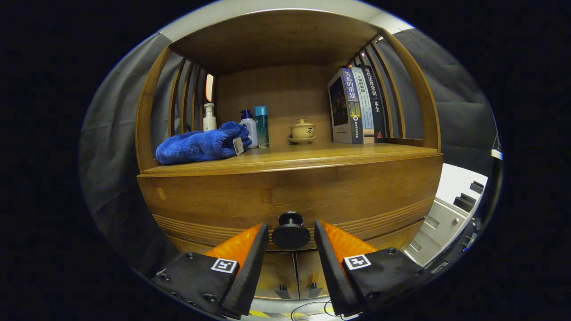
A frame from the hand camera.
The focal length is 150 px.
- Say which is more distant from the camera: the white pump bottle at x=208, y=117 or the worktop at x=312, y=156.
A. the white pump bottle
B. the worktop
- A
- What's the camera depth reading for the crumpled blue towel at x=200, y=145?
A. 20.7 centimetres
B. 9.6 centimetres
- A
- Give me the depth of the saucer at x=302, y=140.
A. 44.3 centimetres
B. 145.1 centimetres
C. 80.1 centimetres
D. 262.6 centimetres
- A
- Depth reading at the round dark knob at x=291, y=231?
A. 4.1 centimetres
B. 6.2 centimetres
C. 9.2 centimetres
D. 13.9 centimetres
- D
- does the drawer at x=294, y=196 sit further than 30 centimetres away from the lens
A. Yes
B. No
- B
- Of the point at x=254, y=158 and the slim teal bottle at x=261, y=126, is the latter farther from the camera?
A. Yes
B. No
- A
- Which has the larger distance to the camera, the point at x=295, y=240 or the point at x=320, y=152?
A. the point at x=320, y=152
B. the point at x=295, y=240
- A
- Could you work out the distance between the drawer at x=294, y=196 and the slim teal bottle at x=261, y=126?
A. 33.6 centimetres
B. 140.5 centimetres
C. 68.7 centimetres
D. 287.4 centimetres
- A
